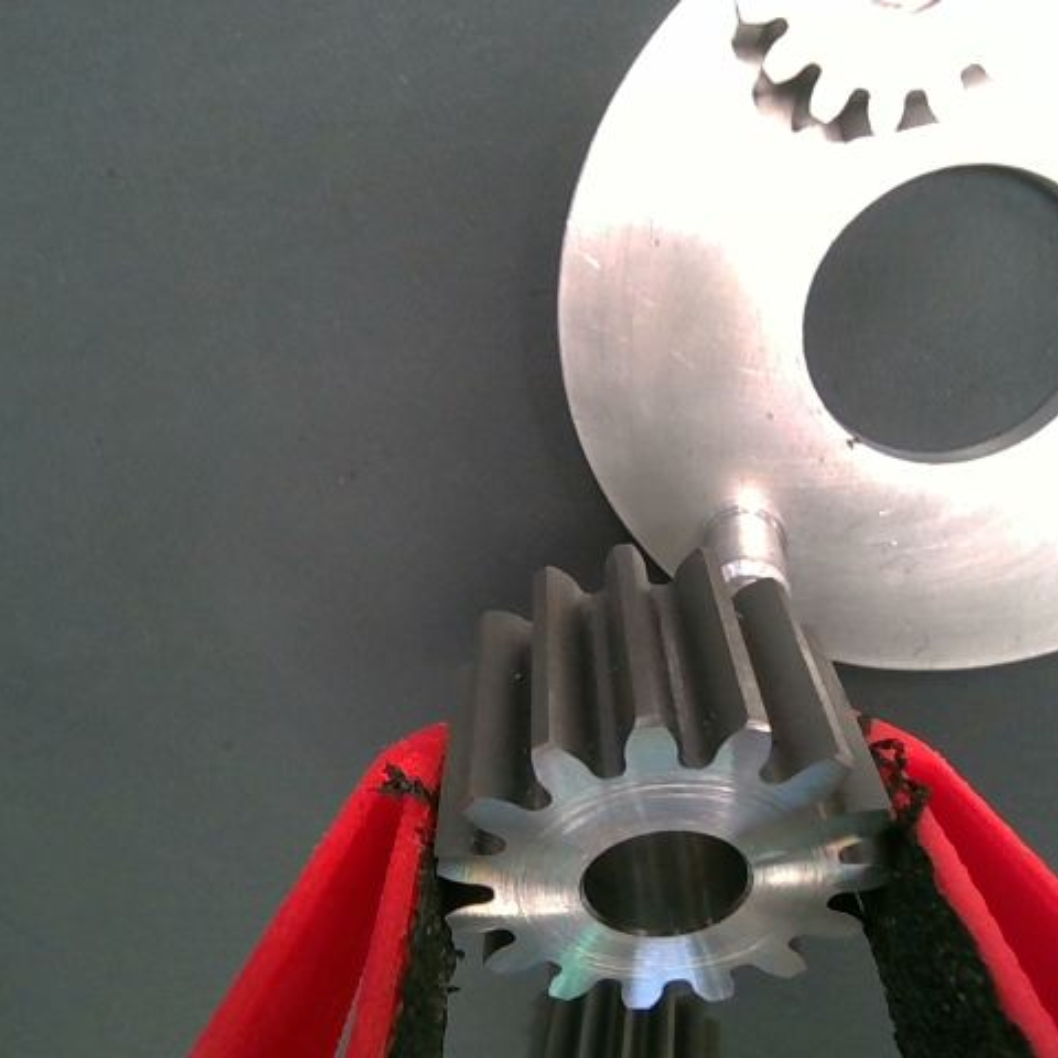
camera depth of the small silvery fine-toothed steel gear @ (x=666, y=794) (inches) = 2.9
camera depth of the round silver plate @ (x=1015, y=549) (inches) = 6.2
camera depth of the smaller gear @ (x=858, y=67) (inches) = 4.3
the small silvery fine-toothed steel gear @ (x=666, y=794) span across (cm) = 3.9
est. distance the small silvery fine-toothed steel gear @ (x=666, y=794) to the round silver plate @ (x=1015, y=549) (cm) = 11.3
